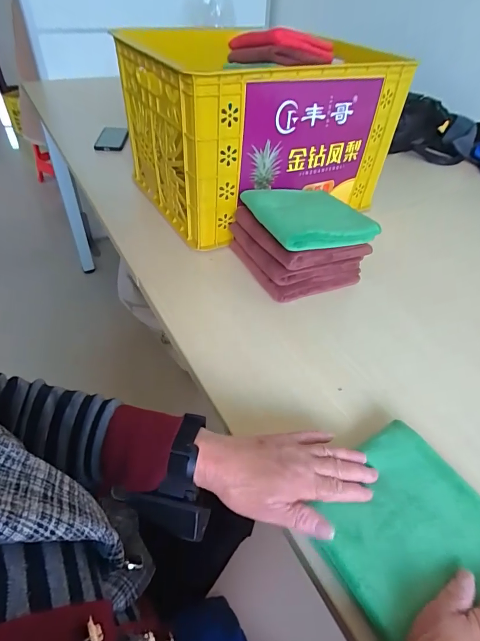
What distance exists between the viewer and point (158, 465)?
0.334 m

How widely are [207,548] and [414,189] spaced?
1116 millimetres

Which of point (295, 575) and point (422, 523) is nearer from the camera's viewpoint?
point (422, 523)

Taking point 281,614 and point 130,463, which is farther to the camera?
point 281,614

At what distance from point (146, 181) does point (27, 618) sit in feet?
2.955

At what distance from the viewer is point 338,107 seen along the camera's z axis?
694mm

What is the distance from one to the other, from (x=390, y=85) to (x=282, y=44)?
0.898ft

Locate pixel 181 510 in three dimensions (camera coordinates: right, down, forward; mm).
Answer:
(-51, 165, 326)

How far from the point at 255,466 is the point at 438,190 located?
3.738 feet

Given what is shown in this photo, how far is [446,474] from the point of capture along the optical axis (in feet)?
1.250

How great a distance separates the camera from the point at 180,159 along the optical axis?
2.165 ft

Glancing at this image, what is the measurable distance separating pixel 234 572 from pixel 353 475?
830 mm

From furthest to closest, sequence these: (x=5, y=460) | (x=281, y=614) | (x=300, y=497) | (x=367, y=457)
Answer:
(x=281, y=614)
(x=367, y=457)
(x=300, y=497)
(x=5, y=460)

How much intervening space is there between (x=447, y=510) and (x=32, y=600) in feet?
1.152

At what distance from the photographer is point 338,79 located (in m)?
0.673

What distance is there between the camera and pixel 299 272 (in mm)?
597

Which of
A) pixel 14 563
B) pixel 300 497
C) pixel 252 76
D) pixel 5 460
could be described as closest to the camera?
pixel 14 563

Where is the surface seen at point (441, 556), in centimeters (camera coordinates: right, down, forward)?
(17.8, 20.9, 33.1)

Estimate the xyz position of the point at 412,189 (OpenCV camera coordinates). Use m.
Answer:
(0.531, -0.401, 1.150)

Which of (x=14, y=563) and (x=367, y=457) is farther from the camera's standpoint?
(x=367, y=457)

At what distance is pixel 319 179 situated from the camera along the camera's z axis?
77.8 centimetres

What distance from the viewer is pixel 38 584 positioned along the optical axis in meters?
0.179

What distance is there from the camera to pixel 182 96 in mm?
584
